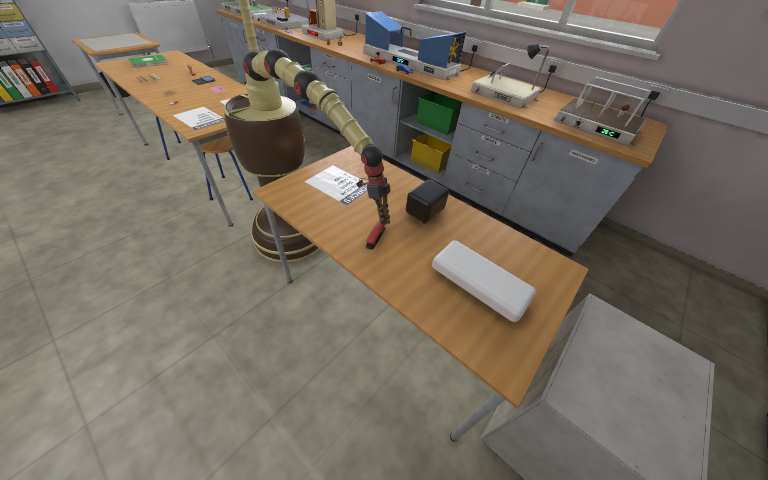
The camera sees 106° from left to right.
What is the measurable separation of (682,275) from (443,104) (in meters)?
2.359

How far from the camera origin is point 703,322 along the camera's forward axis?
1.957 metres

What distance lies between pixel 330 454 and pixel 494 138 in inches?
86.12

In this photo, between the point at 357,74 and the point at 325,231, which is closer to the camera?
the point at 325,231

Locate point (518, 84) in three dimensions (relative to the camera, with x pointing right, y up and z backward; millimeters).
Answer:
(983, 1137, -2130)

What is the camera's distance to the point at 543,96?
7.216ft

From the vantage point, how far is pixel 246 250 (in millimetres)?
2153

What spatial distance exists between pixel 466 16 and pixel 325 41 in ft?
4.496

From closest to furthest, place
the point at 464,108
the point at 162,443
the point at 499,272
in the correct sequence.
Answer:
the point at 499,272 < the point at 162,443 < the point at 464,108

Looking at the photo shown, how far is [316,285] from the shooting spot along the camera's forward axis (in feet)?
6.488

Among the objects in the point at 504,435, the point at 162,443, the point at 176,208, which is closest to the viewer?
the point at 504,435

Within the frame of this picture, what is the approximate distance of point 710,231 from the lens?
2.119m

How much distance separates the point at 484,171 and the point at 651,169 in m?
1.193

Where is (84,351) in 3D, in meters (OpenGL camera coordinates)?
(-1.637, -0.609, -1.592)

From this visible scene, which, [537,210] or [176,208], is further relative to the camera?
[176,208]

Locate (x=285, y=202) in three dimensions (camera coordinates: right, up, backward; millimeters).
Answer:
(-470, 179, -1389)

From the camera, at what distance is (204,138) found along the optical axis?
183.3cm

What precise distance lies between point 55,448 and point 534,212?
9.856ft

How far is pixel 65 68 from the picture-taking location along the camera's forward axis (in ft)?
11.952

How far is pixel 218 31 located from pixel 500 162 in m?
5.041

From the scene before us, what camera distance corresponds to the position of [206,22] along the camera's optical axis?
14.577ft

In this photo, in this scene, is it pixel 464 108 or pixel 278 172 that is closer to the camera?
pixel 278 172

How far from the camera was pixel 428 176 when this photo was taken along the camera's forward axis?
2.785 meters
